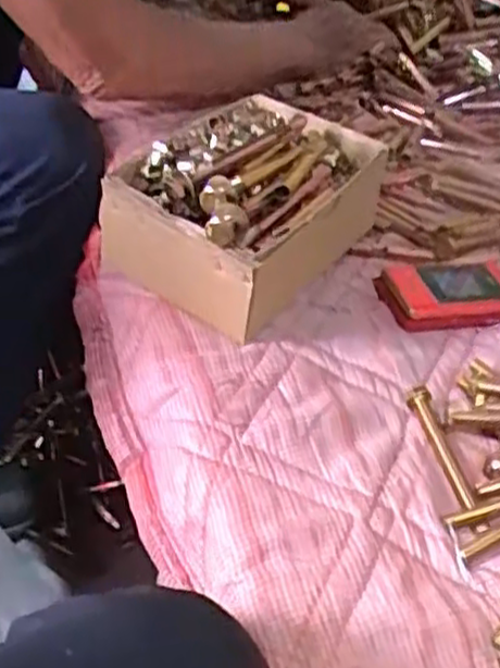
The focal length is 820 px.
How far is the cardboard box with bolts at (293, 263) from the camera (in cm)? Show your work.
Edge pixels: (148, 291), (331, 122)
True size: about 18.1 cm
Size in pixels = sqrt((331 - 148)^2 + (291 - 122)^2) = 249 px
Distance from the camera = focal length * true size / size in pixels = 820 * 18.1 / 249 = 59.6 cm
